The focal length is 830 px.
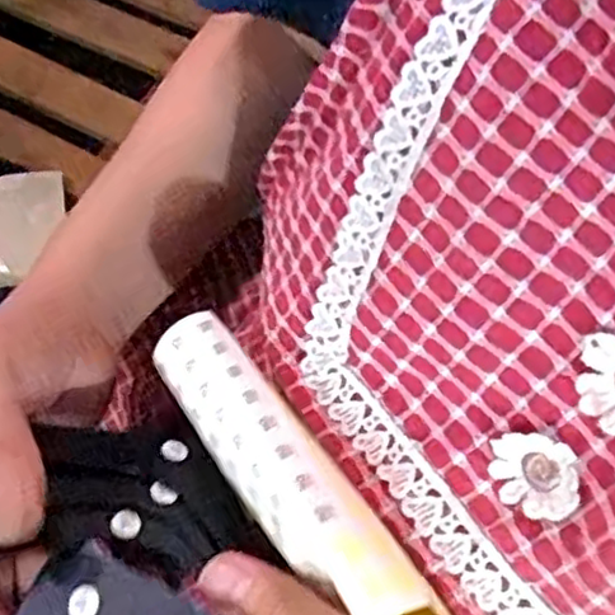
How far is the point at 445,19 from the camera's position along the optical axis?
0.753ft

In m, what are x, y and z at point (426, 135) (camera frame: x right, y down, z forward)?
(0.031, -0.046, 0.236)

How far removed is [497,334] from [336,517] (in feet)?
0.219

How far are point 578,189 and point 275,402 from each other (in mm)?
105

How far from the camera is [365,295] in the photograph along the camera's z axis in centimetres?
25.7

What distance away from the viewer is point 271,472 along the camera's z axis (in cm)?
24.6

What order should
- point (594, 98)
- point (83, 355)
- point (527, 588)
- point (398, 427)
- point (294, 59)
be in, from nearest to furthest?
point (594, 98), point (527, 588), point (398, 427), point (83, 355), point (294, 59)

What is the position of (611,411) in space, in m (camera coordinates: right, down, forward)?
(0.073, 0.026, 0.219)

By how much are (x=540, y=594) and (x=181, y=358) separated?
131 mm

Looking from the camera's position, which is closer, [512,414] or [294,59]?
[512,414]

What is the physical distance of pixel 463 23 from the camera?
227 mm

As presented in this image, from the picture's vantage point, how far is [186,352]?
0.284m

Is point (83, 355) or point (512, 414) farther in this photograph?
point (83, 355)

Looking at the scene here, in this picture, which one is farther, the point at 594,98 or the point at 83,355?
the point at 83,355

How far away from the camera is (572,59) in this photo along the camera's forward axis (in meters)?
0.214

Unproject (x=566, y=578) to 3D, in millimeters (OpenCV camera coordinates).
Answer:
(66, 71, 226)

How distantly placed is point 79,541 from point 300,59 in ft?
0.842

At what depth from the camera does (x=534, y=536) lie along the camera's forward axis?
0.236 m

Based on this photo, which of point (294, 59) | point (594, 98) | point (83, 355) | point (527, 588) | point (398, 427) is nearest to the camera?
point (594, 98)

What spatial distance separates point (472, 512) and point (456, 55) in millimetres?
126

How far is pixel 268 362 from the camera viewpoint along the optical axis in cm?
34.5

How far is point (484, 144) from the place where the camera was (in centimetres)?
22.5
